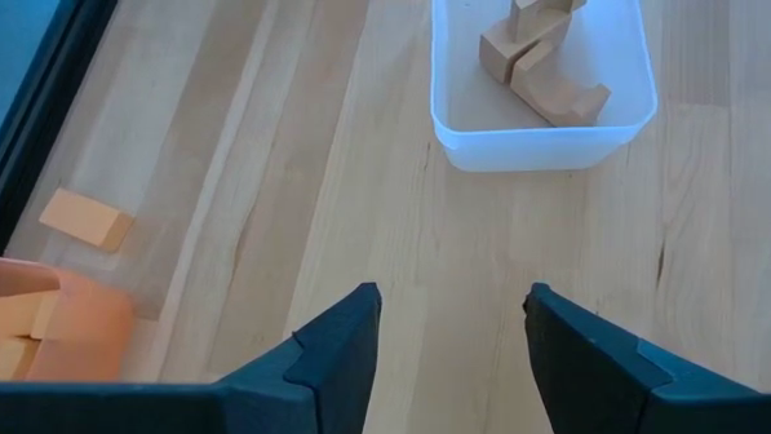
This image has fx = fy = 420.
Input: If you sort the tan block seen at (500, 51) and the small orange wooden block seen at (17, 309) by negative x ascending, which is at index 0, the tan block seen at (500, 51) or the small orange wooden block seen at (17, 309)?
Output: the tan block
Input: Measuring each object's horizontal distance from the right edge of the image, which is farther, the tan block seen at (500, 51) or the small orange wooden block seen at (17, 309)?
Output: the small orange wooden block
